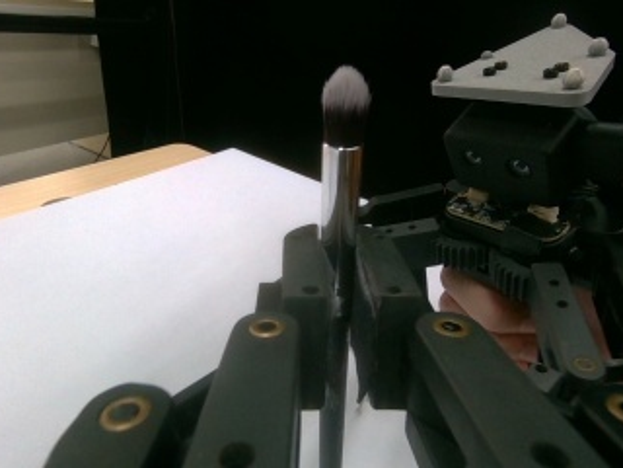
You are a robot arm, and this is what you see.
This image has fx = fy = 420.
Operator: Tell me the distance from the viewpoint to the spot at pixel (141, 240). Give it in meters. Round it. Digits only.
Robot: 0.37
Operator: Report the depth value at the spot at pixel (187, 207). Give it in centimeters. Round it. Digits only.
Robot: 44
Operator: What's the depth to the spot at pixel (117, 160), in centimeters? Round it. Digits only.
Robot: 56
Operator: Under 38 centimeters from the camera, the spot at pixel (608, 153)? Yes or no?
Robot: Yes.
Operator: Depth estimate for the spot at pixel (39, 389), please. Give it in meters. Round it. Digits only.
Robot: 0.23
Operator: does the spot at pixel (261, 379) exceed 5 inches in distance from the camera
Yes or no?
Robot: No.
